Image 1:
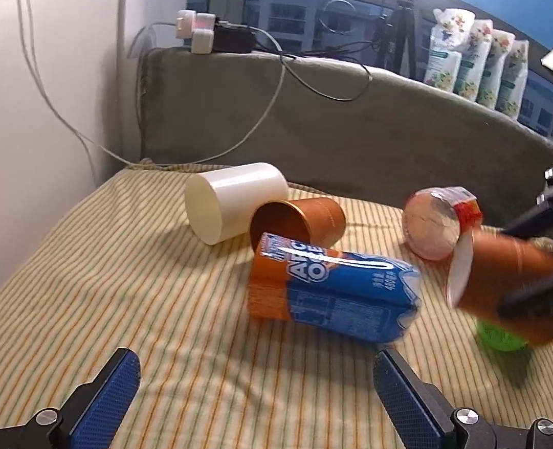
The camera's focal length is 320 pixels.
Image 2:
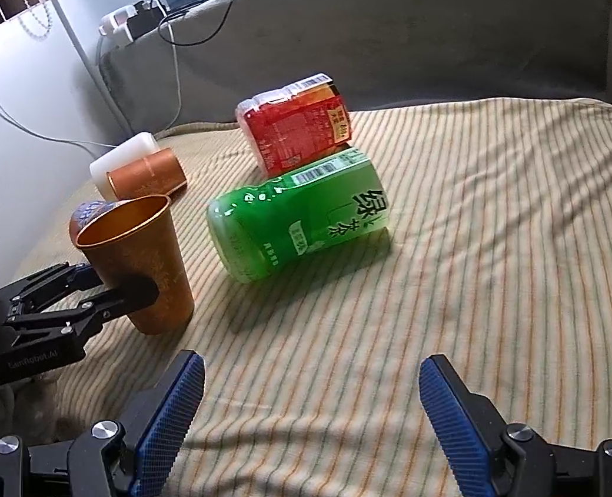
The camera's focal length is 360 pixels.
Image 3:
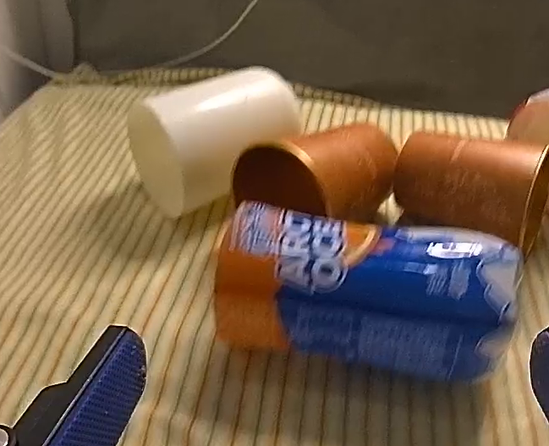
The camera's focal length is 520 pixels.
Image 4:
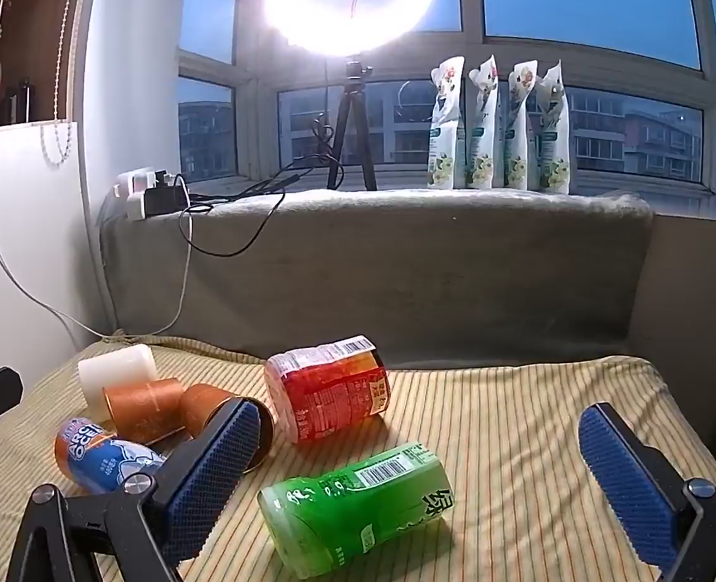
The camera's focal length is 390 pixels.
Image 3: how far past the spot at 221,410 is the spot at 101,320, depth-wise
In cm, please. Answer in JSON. {"value_cm": 3.6}
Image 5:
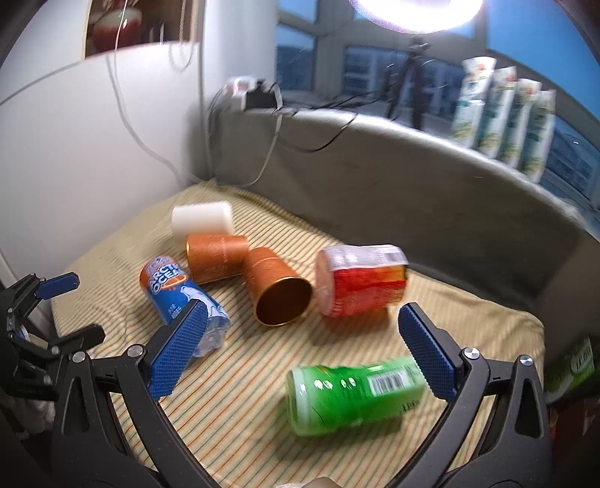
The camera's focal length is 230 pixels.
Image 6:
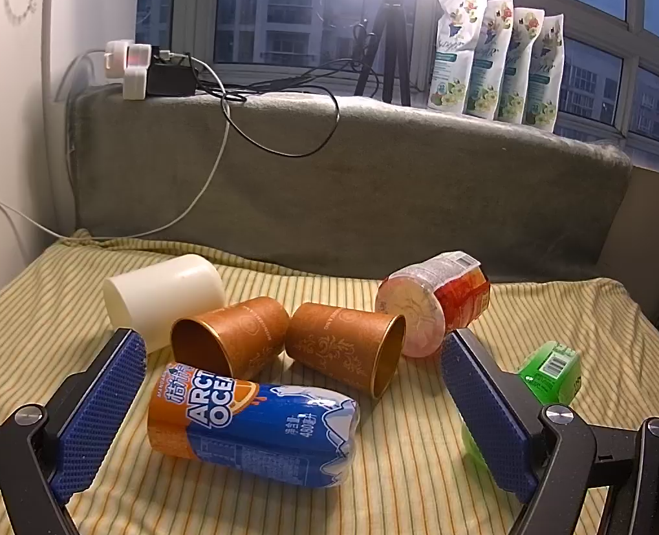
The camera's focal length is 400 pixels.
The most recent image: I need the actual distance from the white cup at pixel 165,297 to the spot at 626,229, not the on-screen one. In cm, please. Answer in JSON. {"value_cm": 68.4}
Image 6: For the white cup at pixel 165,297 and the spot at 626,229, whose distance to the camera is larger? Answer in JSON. {"value": "spot at 626,229"}
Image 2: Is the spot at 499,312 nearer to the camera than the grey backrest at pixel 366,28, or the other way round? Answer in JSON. {"value": "spot at 499,312"}
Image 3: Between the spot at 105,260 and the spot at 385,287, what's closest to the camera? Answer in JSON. {"value": "spot at 385,287"}
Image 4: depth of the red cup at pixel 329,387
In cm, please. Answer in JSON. {"value_cm": 31.4}
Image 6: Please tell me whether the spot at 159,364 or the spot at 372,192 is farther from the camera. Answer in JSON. {"value": "spot at 372,192"}
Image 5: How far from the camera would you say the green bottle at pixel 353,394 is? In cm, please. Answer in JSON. {"value_cm": 14.4}
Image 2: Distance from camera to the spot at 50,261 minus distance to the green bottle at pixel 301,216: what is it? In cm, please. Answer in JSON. {"value_cm": 19.3}
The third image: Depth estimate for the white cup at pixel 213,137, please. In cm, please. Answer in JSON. {"value_cm": 28.5}
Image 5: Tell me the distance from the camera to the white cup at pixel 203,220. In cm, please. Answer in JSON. {"value_cm": 32.0}
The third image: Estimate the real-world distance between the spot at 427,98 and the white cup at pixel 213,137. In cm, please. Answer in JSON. {"value_cm": 26.5}
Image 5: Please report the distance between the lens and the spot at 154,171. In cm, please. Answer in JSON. {"value_cm": 46.7}
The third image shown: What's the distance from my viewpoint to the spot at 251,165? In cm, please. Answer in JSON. {"value_cm": 28.0}
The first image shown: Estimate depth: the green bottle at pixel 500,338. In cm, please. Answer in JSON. {"value_cm": 21.9}
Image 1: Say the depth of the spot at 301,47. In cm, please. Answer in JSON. {"value_cm": 110.1}
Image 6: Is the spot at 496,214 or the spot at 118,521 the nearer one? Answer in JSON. {"value": "spot at 118,521"}
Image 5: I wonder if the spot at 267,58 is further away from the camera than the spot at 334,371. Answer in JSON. {"value": true}
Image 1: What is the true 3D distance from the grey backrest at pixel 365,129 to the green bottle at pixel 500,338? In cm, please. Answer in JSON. {"value_cm": 35.6}
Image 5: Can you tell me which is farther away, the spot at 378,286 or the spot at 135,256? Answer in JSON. {"value": "spot at 135,256"}
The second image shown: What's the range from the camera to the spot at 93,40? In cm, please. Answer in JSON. {"value_cm": 58.3}
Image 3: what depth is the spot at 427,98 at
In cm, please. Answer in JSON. {"value_cm": 46.8}
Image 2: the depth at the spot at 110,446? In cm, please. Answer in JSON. {"value_cm": 6.2}
